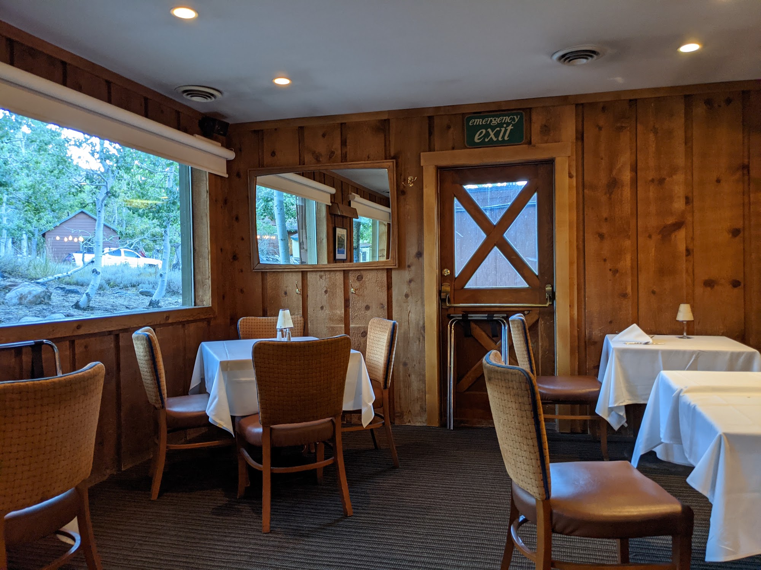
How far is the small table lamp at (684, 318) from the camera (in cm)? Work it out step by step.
Edge pixels: (684, 303), (684, 339)
Actual size ≈ 24.3 cm
Size in pixels = 339 - 303 = 36 px
Focal length ≈ 530 px
Depth = focal length × actual size / size in pixels = 530 × 24.3 / 36 = 357.8 cm
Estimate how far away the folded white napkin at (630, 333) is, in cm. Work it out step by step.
Edge pixels: (613, 339), (652, 340)
Actual size ≈ 25.1 cm
Size in pixels = √((652 - 613)² + (340 - 339)²) = 39 px
Depth = focal length × actual size / size in pixels = 530 × 25.1 / 39 = 341.1 cm
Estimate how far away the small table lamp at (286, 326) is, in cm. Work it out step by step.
Edge pixels: (284, 308), (284, 341)
Actual size ≈ 21.4 cm
Size in pixels = 341 - 308 = 33 px
Depth = focal length × actual size / size in pixels = 530 × 21.4 / 33 = 343.7 cm
